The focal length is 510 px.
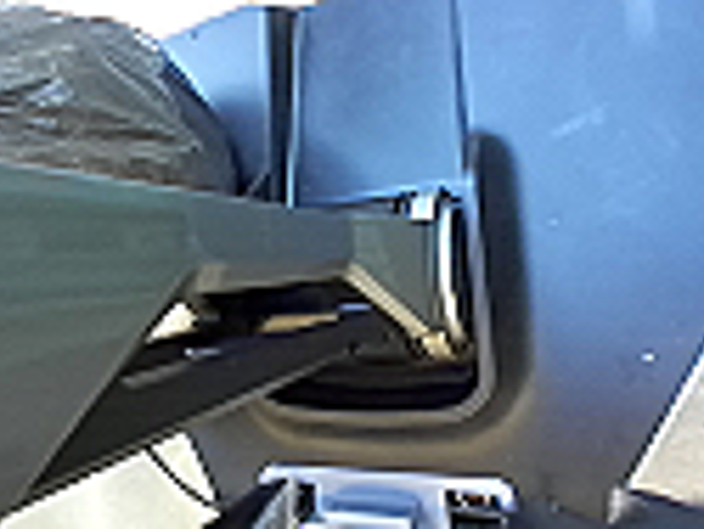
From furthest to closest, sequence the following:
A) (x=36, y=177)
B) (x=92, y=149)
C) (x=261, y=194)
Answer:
1. (x=261, y=194)
2. (x=92, y=149)
3. (x=36, y=177)

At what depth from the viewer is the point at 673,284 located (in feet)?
1.109

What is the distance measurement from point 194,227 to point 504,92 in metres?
0.310

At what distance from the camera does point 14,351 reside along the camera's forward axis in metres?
0.117

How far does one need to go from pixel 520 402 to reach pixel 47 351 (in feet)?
1.070

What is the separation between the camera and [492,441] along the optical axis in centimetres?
37.8

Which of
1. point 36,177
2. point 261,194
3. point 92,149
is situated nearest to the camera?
point 36,177

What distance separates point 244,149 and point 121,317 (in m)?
0.364

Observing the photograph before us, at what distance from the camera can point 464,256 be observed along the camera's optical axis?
1.196 feet

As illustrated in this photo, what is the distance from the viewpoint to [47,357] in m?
0.123

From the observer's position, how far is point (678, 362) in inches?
13.13

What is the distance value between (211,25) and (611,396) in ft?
1.629

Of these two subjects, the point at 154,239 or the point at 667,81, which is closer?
the point at 154,239

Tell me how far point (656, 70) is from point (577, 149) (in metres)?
0.076

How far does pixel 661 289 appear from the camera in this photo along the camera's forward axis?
0.341 m

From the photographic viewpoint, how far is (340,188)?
0.451 metres

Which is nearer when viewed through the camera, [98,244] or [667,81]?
[98,244]

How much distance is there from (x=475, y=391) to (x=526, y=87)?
0.235 m

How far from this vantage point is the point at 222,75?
0.501 meters

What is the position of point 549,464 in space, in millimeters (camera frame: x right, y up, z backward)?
(144, -146, -363)

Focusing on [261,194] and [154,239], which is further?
[261,194]

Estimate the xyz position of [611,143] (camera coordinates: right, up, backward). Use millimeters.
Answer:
(189, 88, -360)

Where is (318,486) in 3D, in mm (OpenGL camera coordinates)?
(-27, -183, -421)
